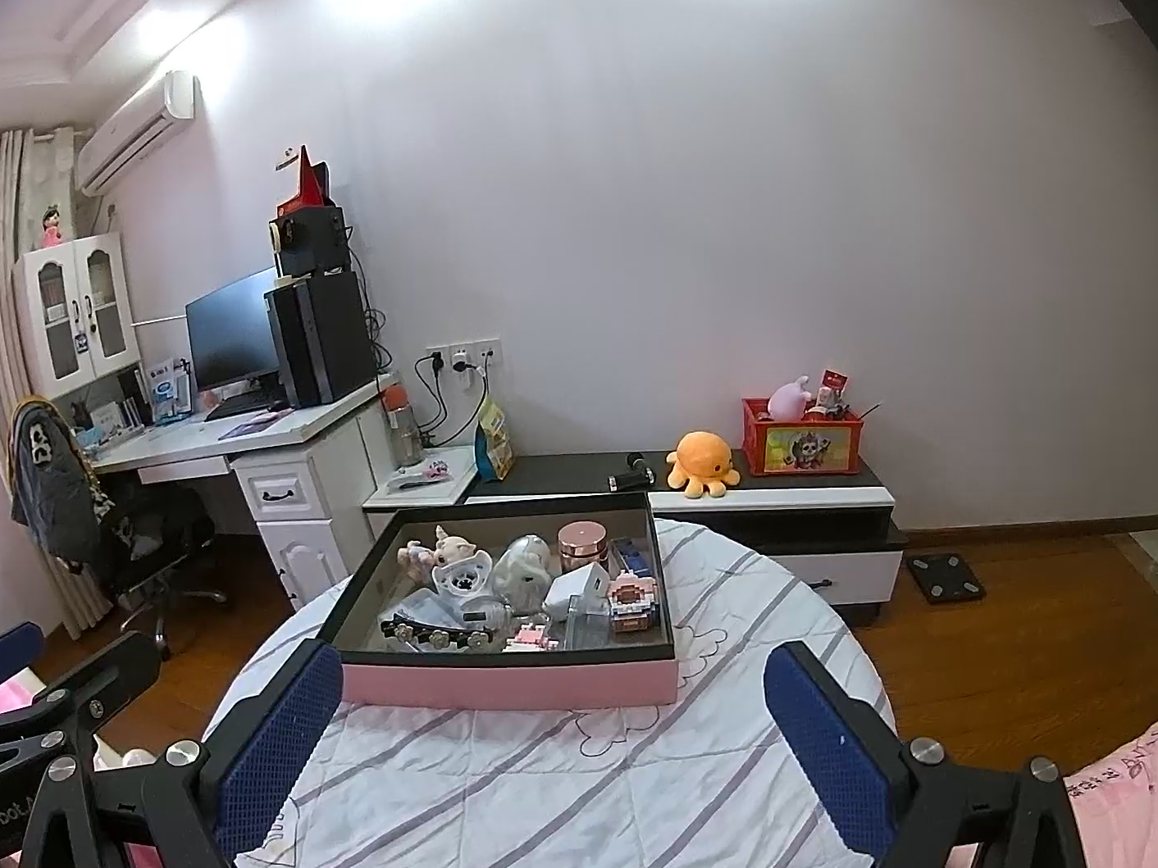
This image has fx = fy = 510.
[request] Select false or true: the orange plush is to the right of the black hair clip.
1) true 2) false
[reply] 1)
[request] As the camera sees it, on which side, left or right, is the block toy free to be touched without a sideways swipe also catching the black hair clip?
1) right 2) left
[reply] 1)
[request] If the image is read out row by row starting from the top, is the orange plush reached before the block toy?
1) no 2) yes
[reply] 2)
